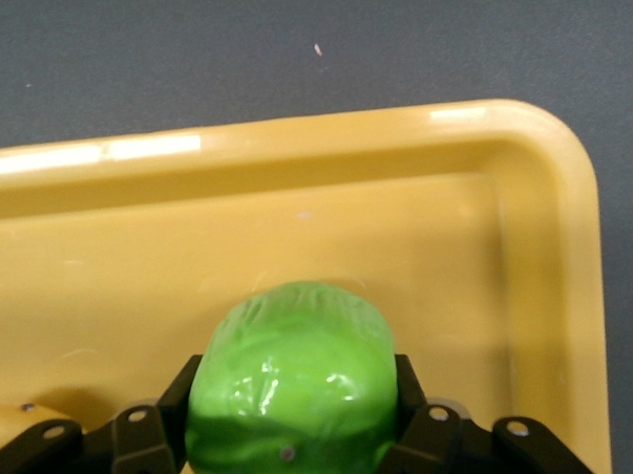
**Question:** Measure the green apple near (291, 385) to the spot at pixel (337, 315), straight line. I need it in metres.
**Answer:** 0.025 m.

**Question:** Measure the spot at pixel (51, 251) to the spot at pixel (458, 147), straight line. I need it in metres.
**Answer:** 0.168 m.

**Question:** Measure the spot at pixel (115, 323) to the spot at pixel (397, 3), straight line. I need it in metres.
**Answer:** 0.177 m.

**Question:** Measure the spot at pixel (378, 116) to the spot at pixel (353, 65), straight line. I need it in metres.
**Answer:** 0.039 m.

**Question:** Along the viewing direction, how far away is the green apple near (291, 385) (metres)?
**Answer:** 0.109 m.

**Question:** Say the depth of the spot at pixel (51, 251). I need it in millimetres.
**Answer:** 166 mm.

